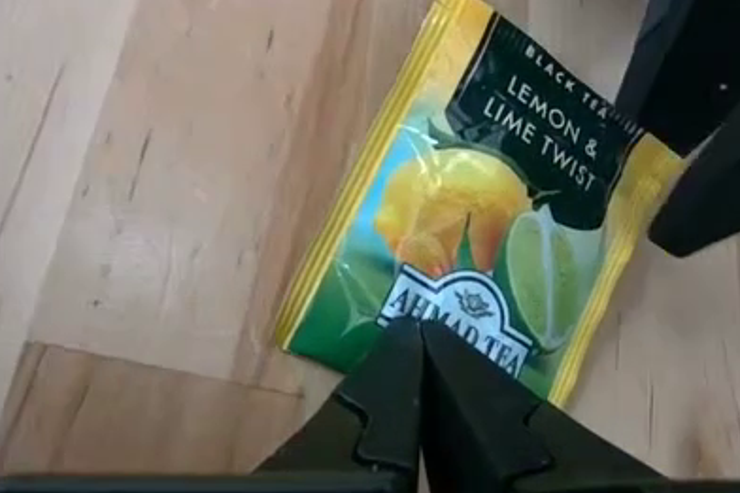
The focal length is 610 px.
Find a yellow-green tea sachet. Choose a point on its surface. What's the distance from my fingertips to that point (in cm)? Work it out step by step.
Where the fingertips would meet: at (427, 354), depth ≈ 11.0 cm
Yellow-green tea sachet: at (506, 182), depth ≈ 11.8 cm
Forward = object depth - fingertip depth = 11.8 - 11.0 = 0.8 cm
Right of the fingertips ≈ 1.6 cm
Down from the fingertips ≈ -3.2 cm
Total distance = √(forward² + right² + down²) = √(0.8² + 1.6² + (-3.2)²) = 3.7 cm
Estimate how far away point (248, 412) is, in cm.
9.9
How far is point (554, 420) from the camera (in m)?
0.069
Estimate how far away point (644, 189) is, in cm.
13.3
